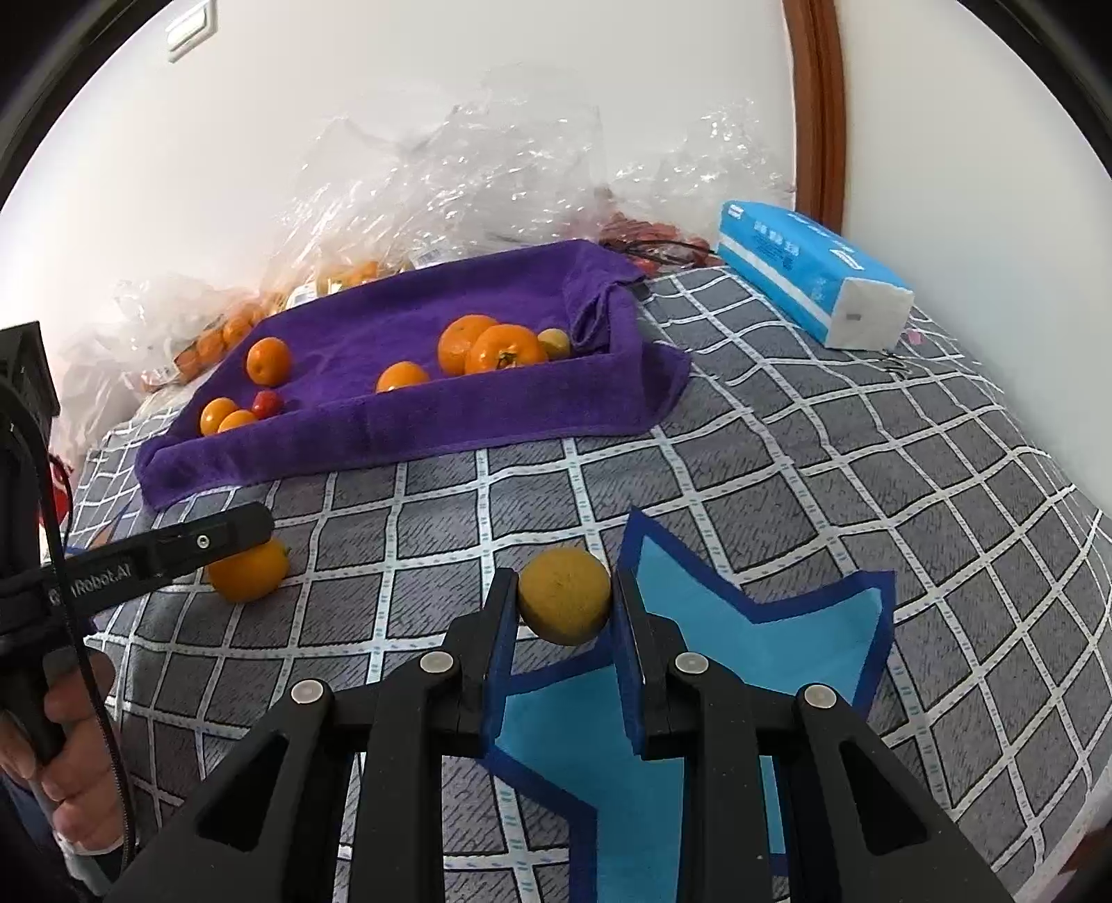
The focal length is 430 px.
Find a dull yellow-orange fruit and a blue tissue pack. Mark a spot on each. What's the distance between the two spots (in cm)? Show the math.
Dull yellow-orange fruit: at (561, 584), depth ≈ 10.6 cm
Blue tissue pack: at (847, 299), depth ≈ 20.4 cm
Gap across the image ≈ 21.9 cm
Depth gap = 20.4 - 10.6 = 9.8 cm
Straight-line distance = sqrt(gap across the image^2 + depth gap^2) = sqrt(21.9^2 + 9.8^2) = 24.0 cm
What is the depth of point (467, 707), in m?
0.069
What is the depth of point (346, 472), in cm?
20.7
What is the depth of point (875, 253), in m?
0.378
